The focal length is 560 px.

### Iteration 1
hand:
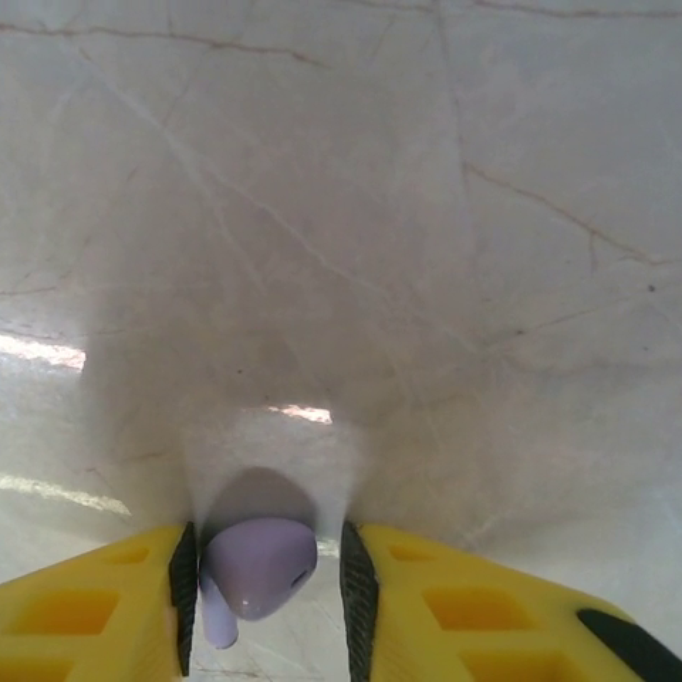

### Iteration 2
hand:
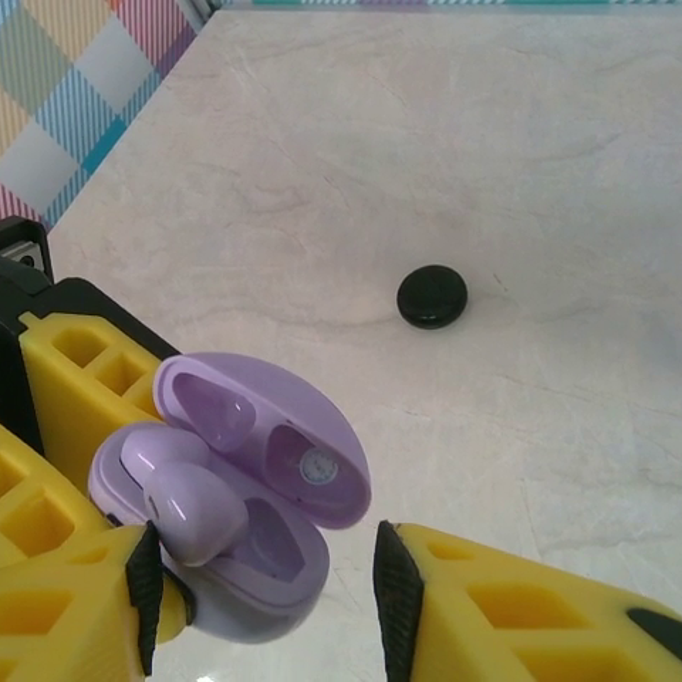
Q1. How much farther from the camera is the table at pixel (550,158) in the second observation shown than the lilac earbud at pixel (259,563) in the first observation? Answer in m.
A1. 0.336 m.

